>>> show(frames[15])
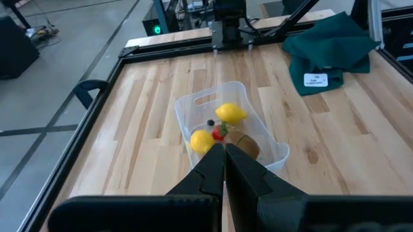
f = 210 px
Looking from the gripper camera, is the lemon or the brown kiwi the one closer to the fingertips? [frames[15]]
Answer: the brown kiwi
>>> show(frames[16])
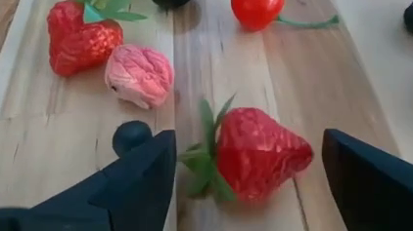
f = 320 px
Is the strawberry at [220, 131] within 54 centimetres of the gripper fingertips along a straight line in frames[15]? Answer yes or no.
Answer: yes
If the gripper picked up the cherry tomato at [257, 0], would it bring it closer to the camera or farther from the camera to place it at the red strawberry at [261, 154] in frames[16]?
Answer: closer
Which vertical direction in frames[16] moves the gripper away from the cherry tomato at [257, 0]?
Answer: down
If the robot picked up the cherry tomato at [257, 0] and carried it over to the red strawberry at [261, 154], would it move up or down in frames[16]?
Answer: down
